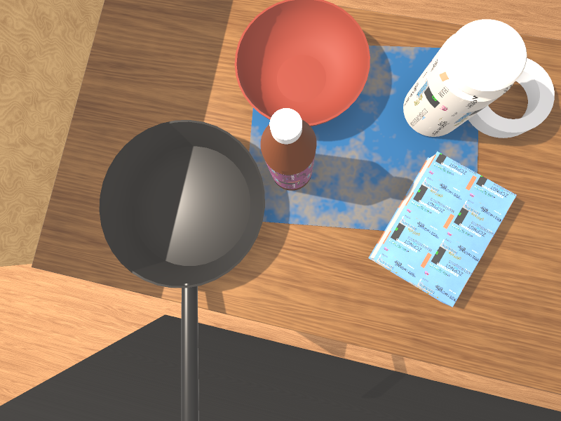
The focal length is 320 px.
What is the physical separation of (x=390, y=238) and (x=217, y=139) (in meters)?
0.287

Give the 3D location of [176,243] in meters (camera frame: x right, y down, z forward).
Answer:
(-0.159, 0.051, 0.484)

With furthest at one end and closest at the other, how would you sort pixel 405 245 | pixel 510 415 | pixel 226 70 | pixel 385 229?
pixel 510 415
pixel 226 70
pixel 385 229
pixel 405 245

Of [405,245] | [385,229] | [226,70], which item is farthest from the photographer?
[226,70]

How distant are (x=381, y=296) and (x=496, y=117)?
11.98 inches

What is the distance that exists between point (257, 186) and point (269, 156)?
12.1 centimetres

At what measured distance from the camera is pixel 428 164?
17.80 inches

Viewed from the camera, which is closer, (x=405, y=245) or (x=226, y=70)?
(x=405, y=245)

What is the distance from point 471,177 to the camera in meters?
0.437

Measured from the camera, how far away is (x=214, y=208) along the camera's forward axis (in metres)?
0.485

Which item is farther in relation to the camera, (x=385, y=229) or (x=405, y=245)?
(x=385, y=229)

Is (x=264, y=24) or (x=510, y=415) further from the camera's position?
(x=510, y=415)

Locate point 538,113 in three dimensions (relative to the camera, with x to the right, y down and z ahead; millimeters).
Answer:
(365, -138, 448)

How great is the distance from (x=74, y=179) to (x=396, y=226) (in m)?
0.504

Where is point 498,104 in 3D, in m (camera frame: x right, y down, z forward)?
(0.330, -0.161, 0.479)

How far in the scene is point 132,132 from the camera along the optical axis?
0.512m

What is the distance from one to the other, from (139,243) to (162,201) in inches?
2.81

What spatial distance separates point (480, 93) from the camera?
0.341m

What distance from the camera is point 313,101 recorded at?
0.490 metres

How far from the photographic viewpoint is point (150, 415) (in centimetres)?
56.9

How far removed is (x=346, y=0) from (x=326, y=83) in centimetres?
94.9

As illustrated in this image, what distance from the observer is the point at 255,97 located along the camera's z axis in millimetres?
475

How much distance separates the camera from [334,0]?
1206mm
